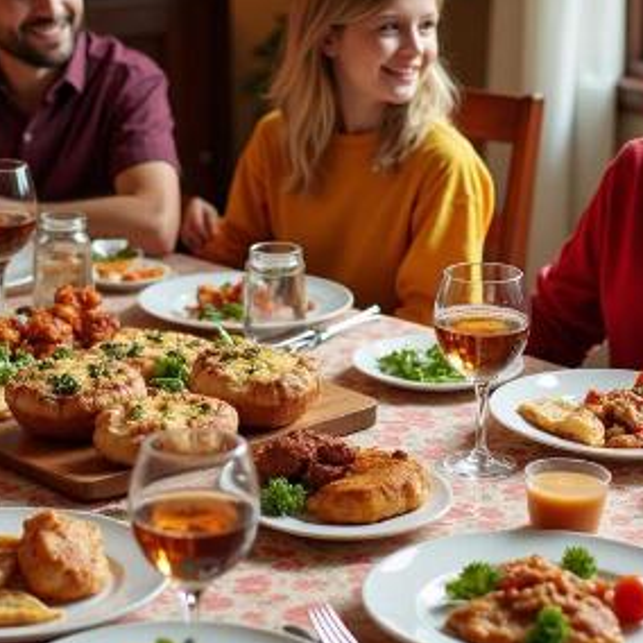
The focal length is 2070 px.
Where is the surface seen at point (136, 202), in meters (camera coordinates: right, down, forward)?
(-0.30, -0.19, 3.36)

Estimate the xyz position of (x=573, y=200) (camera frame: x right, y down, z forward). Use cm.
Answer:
(60, -29, 492)

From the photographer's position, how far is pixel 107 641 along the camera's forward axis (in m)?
1.76

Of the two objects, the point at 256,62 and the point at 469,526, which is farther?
the point at 256,62

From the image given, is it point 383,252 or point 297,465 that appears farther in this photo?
point 383,252

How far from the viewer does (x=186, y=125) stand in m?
5.12

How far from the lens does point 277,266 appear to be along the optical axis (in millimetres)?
2504

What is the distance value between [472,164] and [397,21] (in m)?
0.25

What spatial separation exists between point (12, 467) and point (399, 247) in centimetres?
106

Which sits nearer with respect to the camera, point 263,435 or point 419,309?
point 263,435

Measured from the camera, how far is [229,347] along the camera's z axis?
236cm

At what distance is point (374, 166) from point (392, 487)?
3.91 feet

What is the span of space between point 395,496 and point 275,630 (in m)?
0.26

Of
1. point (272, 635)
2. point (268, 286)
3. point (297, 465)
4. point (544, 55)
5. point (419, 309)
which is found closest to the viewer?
point (272, 635)

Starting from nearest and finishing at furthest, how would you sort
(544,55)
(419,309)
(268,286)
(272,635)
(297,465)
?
1. (272,635)
2. (297,465)
3. (268,286)
4. (419,309)
5. (544,55)

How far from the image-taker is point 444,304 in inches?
86.2

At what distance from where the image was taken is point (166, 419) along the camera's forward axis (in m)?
2.16

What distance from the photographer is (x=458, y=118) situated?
351 cm

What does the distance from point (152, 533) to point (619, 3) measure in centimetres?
340

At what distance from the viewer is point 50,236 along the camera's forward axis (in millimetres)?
2723

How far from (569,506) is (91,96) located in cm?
180

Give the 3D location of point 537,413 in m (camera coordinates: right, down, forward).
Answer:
(0.24, 0.10, 2.32)

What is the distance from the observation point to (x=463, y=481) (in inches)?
85.7
